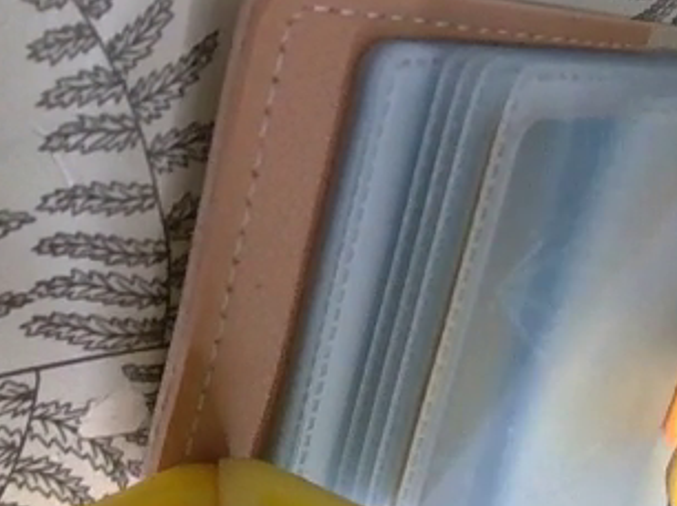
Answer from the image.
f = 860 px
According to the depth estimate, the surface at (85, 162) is 7.3 centimetres from the camera.
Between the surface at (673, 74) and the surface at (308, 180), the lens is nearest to the surface at (308, 180).
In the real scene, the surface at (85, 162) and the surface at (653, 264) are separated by 8.0 centimetres, point to point.
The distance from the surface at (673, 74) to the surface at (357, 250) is 4.8 centimetres.
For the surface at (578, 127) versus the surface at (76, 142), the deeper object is the surface at (578, 127).
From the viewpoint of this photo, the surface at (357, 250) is 9.0 centimetres away.
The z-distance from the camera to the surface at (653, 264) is 12.1 centimetres.
